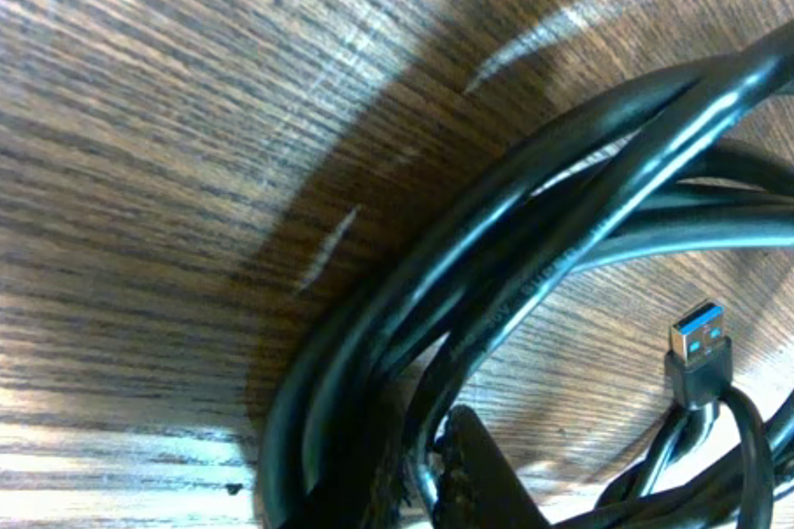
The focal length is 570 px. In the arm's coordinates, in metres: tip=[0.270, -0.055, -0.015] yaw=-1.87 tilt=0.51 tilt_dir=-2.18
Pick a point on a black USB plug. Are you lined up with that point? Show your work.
Black USB plug: pixel (700, 354)
Going straight down, the gripper lands at: (421, 432)
Gap right in the picture ~ 0.079 m
Gap up in the picture ~ -0.023 m (measured parallel to the ground, though from here the point appears above the landing spot)
Picture right, in the arm's axes = (cos(yaw), sin(yaw)) = (cos(-1.87), sin(-1.87)) = (-0.295, -0.956)
Picture up, in the arm's axes = (-sin(yaw), cos(yaw)) = (0.956, -0.295)
Move = gap right * picture right + gap up * picture up = 0.079 * (-0.295, -0.956) + (-0.023) * (0.956, -0.295) = (-0.045, -0.069) m
New position = tip + move = (0.270, -0.055) + (-0.045, -0.069) = (0.225, -0.124) m
Distance to move = sqrt((-0.045)**2 + (-0.069)**2) = 0.082 m
Lined up (within 0.02 m)? 0.082 >= 0.02, so no
